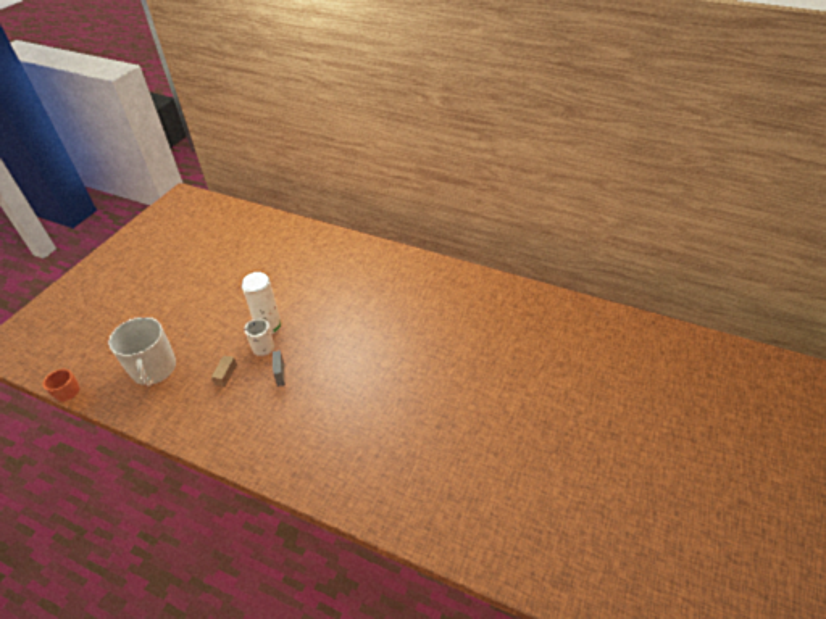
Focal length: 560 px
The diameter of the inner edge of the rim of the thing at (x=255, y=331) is 4 cm.
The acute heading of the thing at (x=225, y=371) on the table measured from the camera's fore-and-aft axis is 13°.
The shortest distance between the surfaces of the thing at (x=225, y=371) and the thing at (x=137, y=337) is 9 cm.
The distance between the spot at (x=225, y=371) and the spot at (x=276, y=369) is 10 cm.
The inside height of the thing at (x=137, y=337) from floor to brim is 9 cm.
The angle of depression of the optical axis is 47°.
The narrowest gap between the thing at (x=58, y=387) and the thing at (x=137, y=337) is 9 cm.
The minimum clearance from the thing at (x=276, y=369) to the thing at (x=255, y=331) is 3 cm.
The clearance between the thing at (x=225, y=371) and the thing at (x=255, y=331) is 4 cm.
